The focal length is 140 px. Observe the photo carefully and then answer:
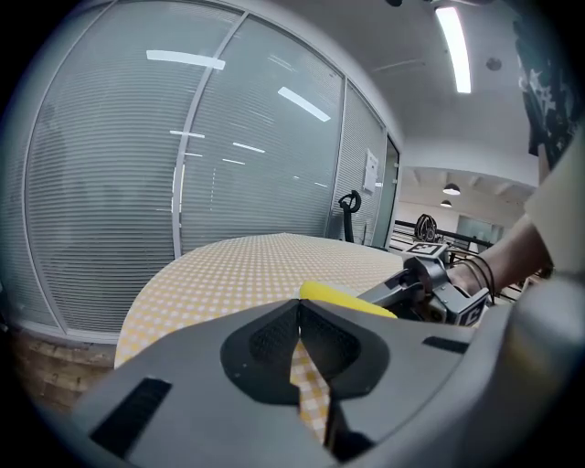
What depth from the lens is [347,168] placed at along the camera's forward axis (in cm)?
115.7

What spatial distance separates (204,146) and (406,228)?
317.4 cm

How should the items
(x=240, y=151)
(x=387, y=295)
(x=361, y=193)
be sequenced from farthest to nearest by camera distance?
(x=361, y=193)
(x=240, y=151)
(x=387, y=295)

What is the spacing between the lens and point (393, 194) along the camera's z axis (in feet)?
7.347

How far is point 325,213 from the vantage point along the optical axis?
44.38 inches

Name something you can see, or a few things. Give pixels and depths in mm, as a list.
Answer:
- corn (340,297): 150 mm

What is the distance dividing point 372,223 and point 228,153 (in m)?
1.826

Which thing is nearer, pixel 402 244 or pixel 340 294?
pixel 340 294

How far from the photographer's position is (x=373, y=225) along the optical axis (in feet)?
5.766

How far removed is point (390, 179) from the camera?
2.088 m

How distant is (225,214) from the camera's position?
67.0 centimetres

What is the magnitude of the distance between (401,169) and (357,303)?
3121 millimetres

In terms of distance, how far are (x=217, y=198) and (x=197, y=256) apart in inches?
14.73

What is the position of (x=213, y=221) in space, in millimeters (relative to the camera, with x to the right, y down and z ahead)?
(-410, -61, 643)

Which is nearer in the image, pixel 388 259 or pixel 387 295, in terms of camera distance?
pixel 387 295

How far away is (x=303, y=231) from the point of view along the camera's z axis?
102.7 centimetres

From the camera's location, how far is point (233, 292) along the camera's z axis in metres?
0.241

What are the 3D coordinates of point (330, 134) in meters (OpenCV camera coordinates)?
(0.291, -0.792, 0.948)
